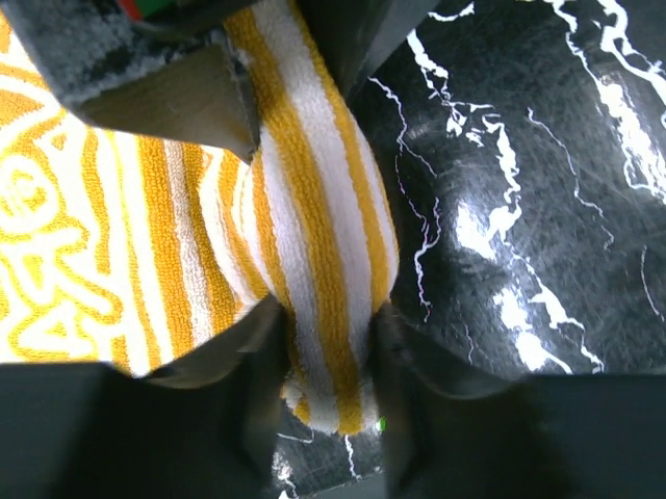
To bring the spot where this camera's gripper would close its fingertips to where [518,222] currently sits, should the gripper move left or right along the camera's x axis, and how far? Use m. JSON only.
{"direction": "right", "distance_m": 0.073}

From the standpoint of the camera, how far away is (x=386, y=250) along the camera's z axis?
119mm

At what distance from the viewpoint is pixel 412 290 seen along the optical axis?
16.6 centimetres

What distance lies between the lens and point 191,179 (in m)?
0.16

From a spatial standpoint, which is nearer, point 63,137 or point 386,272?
point 386,272

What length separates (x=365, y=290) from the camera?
0.383 feet

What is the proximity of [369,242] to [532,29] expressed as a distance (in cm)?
10.4

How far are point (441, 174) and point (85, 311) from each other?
155 millimetres

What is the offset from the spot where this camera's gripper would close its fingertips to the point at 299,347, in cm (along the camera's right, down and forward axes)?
(-0.9, 0.9, -2.7)

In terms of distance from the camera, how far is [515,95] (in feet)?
0.49

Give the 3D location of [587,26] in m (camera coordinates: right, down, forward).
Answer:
(0.089, -0.080, 0.141)

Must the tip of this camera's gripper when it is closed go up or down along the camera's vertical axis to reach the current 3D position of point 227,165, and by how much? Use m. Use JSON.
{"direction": "up", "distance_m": 0.049}

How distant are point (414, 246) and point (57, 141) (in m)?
0.15

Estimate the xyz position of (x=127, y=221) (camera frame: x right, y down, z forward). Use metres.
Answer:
(-0.082, -0.012, 0.160)

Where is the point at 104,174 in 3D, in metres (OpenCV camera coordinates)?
(-0.091, -0.031, 0.159)

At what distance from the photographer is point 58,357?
17.1 cm

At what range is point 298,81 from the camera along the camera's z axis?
0.291 feet

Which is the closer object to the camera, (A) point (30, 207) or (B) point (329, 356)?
(B) point (329, 356)

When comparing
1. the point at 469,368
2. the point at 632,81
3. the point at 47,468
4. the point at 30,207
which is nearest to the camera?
the point at 47,468

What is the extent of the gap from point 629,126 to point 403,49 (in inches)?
3.38

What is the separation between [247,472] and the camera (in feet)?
0.27

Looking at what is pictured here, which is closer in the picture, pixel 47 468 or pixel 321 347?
pixel 47 468

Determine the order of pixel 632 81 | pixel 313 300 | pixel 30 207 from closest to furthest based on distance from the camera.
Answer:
1. pixel 313 300
2. pixel 632 81
3. pixel 30 207

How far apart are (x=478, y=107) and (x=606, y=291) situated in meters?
0.09

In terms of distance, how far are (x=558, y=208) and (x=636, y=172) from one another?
2.9 cm

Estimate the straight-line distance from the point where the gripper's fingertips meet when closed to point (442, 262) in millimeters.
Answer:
50

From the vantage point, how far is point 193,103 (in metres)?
0.06
